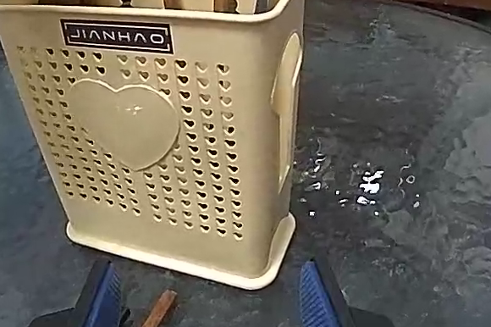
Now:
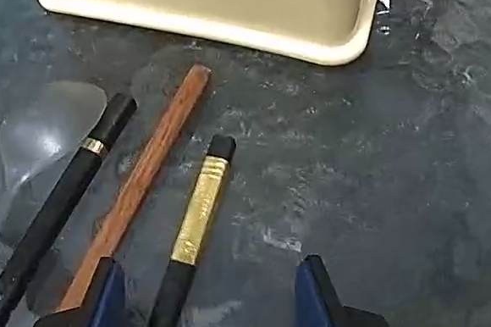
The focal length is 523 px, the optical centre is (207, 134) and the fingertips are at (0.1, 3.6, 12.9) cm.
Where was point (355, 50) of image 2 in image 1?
[268, 279]
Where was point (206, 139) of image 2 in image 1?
out of view
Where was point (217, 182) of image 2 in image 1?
out of view
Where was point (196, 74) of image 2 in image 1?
[167, 296]
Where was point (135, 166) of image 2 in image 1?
out of view
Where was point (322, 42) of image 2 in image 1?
[246, 275]
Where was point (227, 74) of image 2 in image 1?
[186, 295]
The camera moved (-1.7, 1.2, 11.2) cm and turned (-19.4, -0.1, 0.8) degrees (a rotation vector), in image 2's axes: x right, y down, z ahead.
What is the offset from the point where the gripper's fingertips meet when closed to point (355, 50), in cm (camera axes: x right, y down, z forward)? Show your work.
Match in image 1: (268, 279)
Lens distortion: small
With the camera's turn undone = (268, 279) rotated by (19.4, 0.1, -0.8) degrees = (268, 97)
Disparity in x = 268 − 355 = -87 px
Pixels from centre = 268 − 207 = 61 px
Depth = (focal length × move right − pixels from centre × move ahead) ÷ disparity = (523 × (-1.7) − 61 × 11.2) ÷ (-87) = (-889.1 − 683.2) ÷ (-87) = -1572.3 ÷ (-87) = 18.1 cm
Right of the camera ≈ 5.3 cm
Down from the camera ≈ -3.0 cm
From the fingertips = (right, down, depth) − fingertips = (5.3, -3.0, 18.1) − (0.1, 3.6, 12.9) = (5.2, -6.6, 5.2) cm
Is that point where the fingertips would close? no
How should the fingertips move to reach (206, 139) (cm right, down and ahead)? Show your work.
Match in image 1: out of view, so can't triangulate
Estimated depth ≈ 16.2 cm
Right of the camera = (x − centre x) × depth ÷ focal length = (206 − 207) × 16.2 ÷ 523 = 0.0 cm
Down from the camera = (y − centre y) × depth ÷ focal length = (139 − 134) × 16.2 ÷ 523 = 0.2 cm
From the fingertips = (right, down, depth) − fingertips = (0.0, 0.2, 16.2) − (0.1, 3.6, 12.9) = (-0.1, -3.4, 3.3) cm
Is that point where the fingertips would close? no
